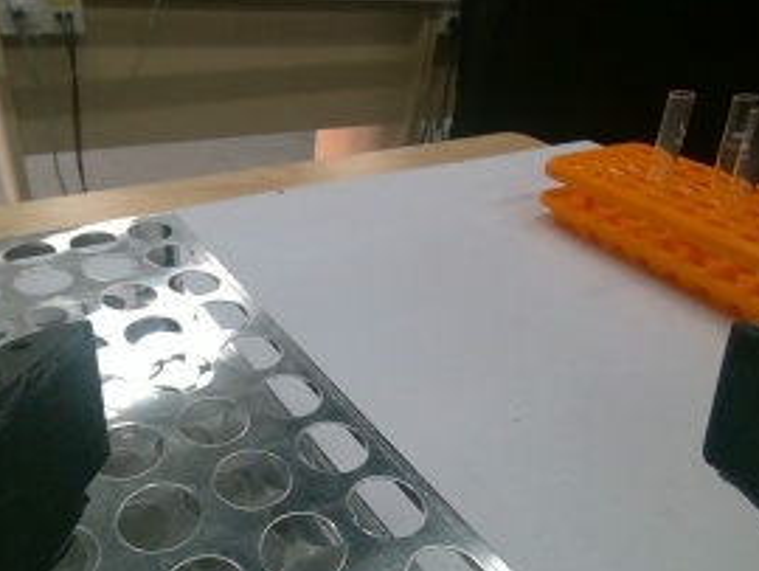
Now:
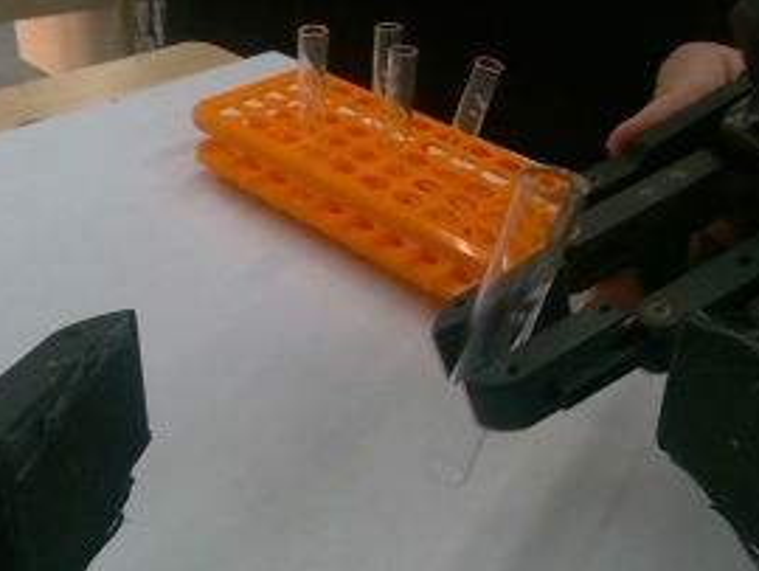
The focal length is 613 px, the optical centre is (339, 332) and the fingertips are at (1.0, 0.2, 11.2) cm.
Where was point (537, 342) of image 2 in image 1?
out of view
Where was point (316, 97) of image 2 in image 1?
[673, 150]
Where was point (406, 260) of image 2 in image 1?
[744, 292]
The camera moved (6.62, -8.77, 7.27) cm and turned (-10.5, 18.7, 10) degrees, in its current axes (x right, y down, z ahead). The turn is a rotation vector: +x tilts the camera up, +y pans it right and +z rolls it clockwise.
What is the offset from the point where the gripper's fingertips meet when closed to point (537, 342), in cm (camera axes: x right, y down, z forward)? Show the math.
Match in image 1: out of view, so can't triangulate
Depth ~ 14.5 cm
Right of the camera = (x - centre x) * depth / focal length = (537 - 339) * 14.5 / 613 = 4.7 cm
Down from the camera = (y - centre y) * depth / focal length = (342 - 332) * 14.5 / 613 = 0.2 cm
Offset = (right, down, depth) - fingertips = (4.7, 0.2, 14.5) - (1.0, 0.2, 11.2) = (3.7, 0.0, 3.3) cm
Would the fingertips close on that exact spot? no
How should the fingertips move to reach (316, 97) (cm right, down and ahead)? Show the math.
Match in image 1: (673, 150)
Lens distortion: small
Corrected for the turn = (673, 150) rotated by (10.5, -18.7, -10) degrees = (418, 8)
Shift in x = 418 - 316 = 102 px
Pixels from centre = 418 - 339 = 79 px
Depth = (focal length * move right - pixels from centre * move ahead) / shift = (613 * 6.62 - 79 * 7.27) / 102 = (4058.06 - 574.33) / 102 = 3483.73 / 102 = 34.2 cm
Right of the camera = (x - centre x) * depth / focal length = (316 - 339) * 34.2 / 613 = -1.3 cm
Down from the camera = (y - centre y) * depth / focal length = (97 - 332) * 34.2 / 613 = -13.1 cm
Offset = (right, down, depth) - fingertips = (-1.3, -13.1, 34.2) - (1.0, 0.2, 11.2) = (-2.3, -13.3, 23.0) cm
Would the fingertips close on that exact spot? no
